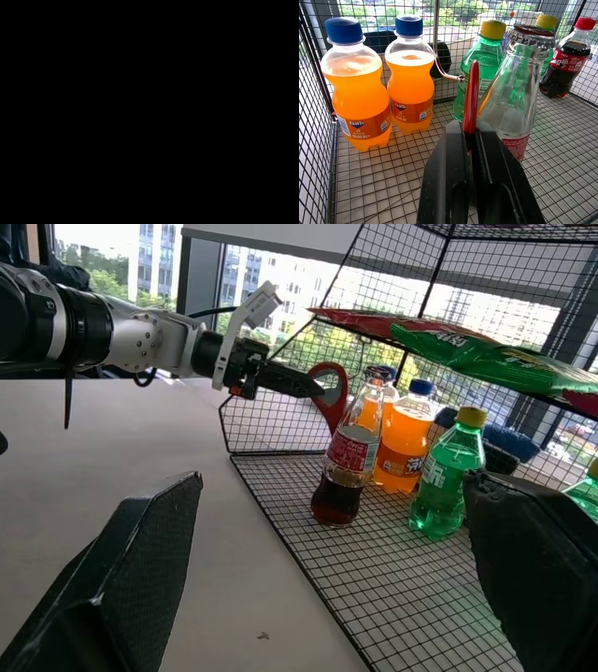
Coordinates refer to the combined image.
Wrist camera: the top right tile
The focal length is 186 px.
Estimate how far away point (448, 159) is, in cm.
6.3
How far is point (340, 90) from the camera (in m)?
0.201
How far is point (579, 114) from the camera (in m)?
0.394
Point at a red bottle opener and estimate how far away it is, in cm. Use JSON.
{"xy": [470, 95], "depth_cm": 7.9}
